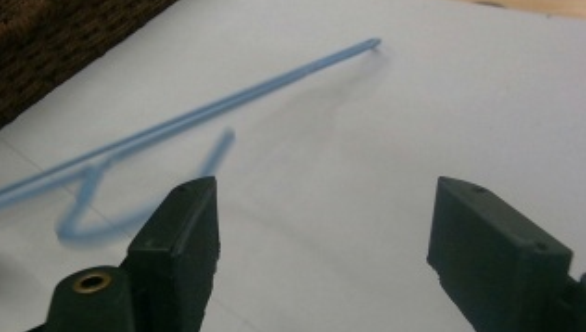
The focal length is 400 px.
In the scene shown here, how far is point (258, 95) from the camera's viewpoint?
30.3cm

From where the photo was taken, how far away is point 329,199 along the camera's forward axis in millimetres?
231

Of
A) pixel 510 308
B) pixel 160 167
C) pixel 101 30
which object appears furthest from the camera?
pixel 101 30

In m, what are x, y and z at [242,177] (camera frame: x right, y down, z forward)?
(-0.032, 0.007, 0.254)

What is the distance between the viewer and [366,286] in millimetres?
194

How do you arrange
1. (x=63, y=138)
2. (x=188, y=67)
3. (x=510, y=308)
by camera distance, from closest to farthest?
(x=510, y=308) → (x=63, y=138) → (x=188, y=67)

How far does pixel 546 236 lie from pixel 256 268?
0.16m

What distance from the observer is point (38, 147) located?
0.31m

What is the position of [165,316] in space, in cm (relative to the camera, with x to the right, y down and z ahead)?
(-2.2, 2.6, 6.9)

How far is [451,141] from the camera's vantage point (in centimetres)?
24.3

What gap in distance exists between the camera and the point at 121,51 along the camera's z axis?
0.38 meters

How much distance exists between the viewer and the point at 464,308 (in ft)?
0.29

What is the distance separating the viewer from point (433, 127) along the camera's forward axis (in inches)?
9.96

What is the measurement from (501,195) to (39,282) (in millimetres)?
264

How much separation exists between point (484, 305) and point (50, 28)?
385mm

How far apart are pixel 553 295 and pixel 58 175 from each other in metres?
0.31

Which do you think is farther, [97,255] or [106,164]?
[106,164]

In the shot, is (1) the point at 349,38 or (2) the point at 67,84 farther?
(2) the point at 67,84

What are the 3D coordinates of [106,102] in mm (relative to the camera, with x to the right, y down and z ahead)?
(-154, -52, 333)

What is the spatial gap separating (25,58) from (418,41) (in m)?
0.32

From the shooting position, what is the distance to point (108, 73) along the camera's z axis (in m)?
0.36

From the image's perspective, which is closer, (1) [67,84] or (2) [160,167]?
(2) [160,167]

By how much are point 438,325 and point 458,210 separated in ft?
0.36
